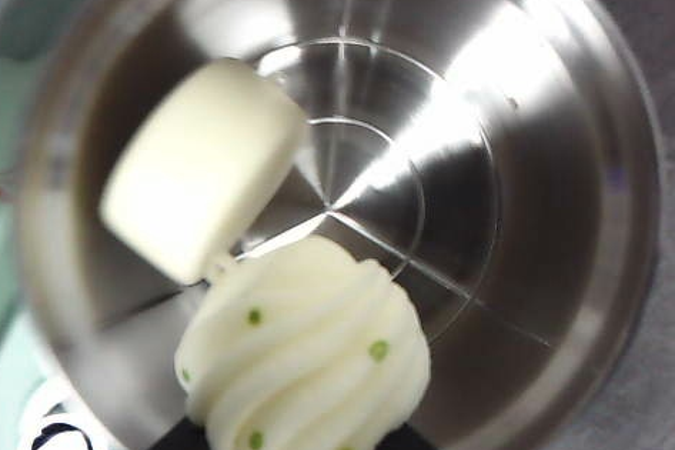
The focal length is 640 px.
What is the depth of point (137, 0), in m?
0.156
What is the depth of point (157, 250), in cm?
18.2
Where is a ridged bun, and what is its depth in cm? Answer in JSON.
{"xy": [306, 385], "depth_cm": 10.0}
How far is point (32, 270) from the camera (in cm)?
16.0
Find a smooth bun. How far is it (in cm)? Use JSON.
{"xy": [203, 165], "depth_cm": 16.5}
